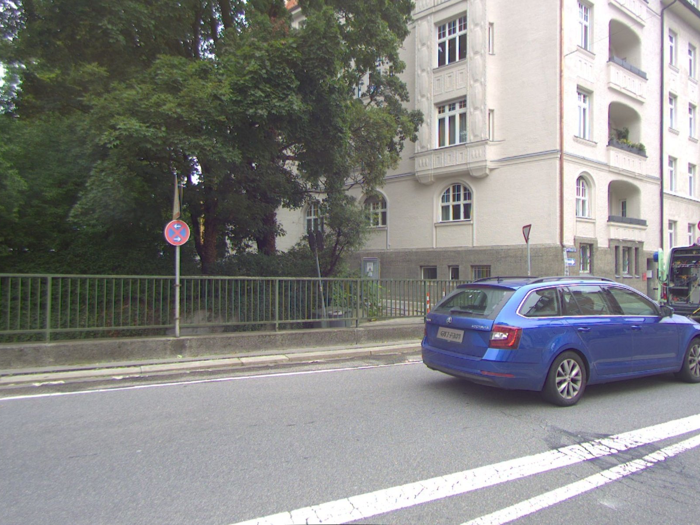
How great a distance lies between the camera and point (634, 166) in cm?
2287

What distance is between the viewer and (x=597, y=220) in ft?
68.8

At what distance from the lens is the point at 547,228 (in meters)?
19.1

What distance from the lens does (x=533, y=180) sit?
63.8 ft

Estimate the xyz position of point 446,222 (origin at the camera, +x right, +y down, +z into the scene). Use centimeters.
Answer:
(488, -195, 2195)

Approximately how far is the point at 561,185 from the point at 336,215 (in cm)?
1112

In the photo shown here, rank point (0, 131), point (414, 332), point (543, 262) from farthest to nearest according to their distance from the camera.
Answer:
point (543, 262)
point (0, 131)
point (414, 332)

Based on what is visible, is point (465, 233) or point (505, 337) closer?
point (505, 337)

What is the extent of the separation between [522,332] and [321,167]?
7602 mm

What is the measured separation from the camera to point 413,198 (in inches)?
913

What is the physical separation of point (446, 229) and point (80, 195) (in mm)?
15986

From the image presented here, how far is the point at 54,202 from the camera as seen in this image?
11434 millimetres

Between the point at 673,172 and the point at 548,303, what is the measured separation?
2591 centimetres

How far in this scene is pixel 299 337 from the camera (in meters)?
8.25

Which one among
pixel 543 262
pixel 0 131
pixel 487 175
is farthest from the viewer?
pixel 487 175

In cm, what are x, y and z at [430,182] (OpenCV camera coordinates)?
(420, -403, 2258)

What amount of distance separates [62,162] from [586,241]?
21.1 m

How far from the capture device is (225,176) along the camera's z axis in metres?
13.9

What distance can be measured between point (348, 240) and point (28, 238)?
30.0 feet

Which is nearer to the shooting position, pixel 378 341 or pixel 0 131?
pixel 378 341

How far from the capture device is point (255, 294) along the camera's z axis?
47.3 ft

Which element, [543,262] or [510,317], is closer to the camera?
[510,317]

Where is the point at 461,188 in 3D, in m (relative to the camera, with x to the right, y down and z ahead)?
(5.62, -3.58, 21.91)
